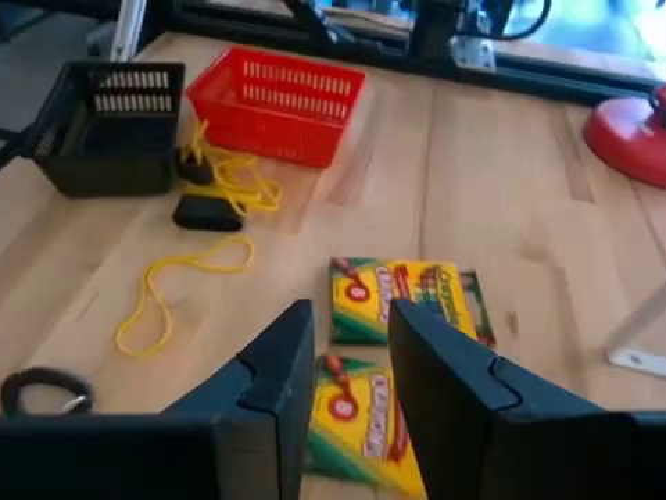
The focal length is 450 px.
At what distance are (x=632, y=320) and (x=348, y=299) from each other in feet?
0.60

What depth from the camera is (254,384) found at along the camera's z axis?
65 millimetres

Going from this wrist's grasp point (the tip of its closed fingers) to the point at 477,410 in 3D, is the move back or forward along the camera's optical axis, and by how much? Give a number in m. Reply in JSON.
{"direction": "back", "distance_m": 0.045}

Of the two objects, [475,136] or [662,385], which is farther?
[475,136]

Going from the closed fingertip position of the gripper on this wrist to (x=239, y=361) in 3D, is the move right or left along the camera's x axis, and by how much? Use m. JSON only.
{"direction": "left", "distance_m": 0.022}

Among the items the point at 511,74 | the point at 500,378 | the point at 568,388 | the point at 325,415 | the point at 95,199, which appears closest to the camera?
the point at 500,378

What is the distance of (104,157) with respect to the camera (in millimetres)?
344

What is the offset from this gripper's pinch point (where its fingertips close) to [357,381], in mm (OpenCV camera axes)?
(8, 62, 167)

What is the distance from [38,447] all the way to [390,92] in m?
0.56

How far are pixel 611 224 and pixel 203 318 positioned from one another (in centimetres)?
36.8

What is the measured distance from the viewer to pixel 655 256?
0.40 m

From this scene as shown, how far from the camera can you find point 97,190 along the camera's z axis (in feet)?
1.21

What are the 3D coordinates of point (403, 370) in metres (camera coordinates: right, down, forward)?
(0.015, 0.025, 0.096)

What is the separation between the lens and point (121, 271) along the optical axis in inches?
12.80

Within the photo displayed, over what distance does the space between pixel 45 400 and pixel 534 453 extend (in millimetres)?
285

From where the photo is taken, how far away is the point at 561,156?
19.25 inches

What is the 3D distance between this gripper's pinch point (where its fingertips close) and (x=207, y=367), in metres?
0.20

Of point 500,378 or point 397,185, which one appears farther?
point 397,185

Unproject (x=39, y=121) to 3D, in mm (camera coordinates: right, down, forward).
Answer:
(-238, -104, 355)

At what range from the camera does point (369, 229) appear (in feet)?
1.26

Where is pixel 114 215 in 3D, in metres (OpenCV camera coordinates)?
(-0.179, -0.028, 0.362)

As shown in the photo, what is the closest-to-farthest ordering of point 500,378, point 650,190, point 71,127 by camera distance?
point 500,378, point 71,127, point 650,190

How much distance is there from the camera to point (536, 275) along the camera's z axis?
0.37 m

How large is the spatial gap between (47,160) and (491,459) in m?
0.38

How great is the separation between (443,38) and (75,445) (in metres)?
0.61

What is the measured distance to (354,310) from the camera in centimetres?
31.3

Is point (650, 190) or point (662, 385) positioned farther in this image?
point (650, 190)
